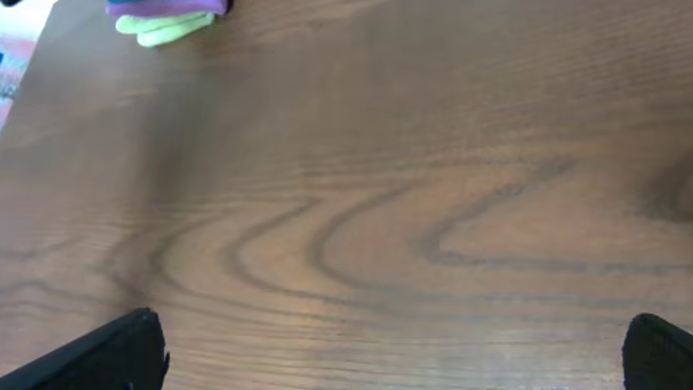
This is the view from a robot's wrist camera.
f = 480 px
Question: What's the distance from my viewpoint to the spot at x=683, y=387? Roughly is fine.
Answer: 73 mm.

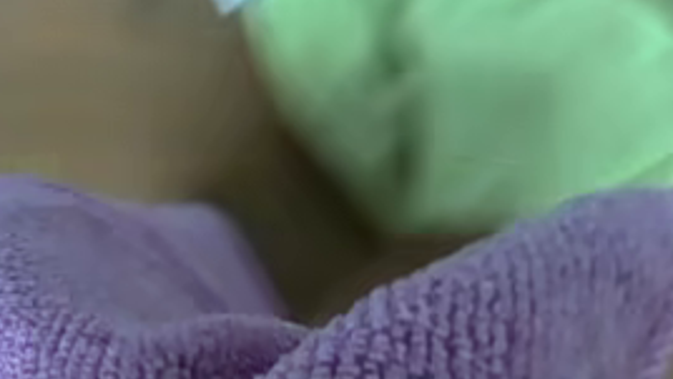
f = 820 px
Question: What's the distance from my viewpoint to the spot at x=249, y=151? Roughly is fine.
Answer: 355 mm.

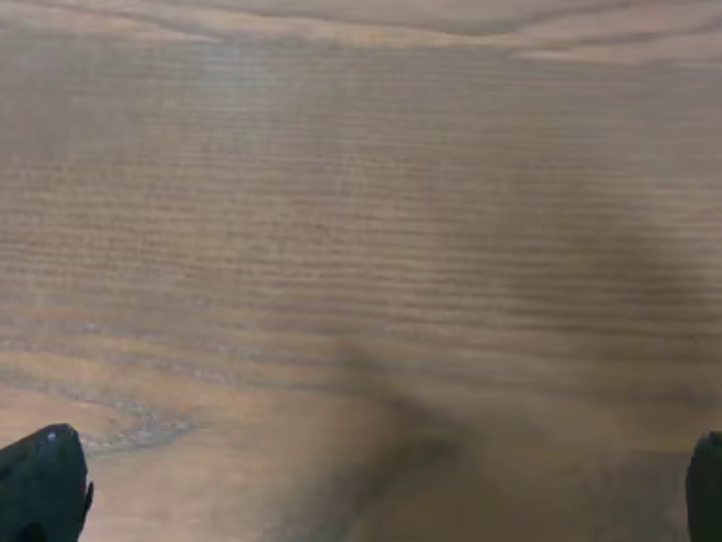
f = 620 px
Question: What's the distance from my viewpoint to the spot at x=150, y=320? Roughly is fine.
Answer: 215 mm.

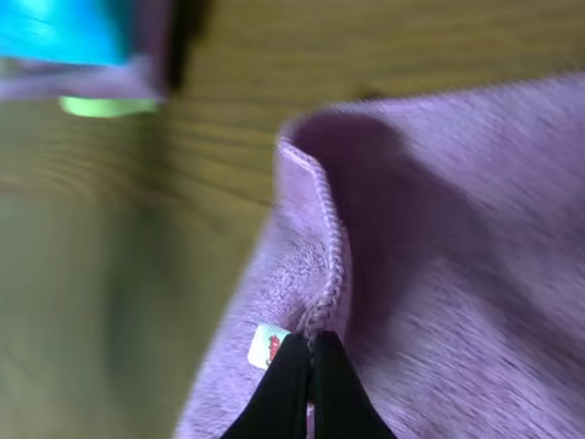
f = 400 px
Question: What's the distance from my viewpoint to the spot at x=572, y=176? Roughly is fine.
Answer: 103 mm.

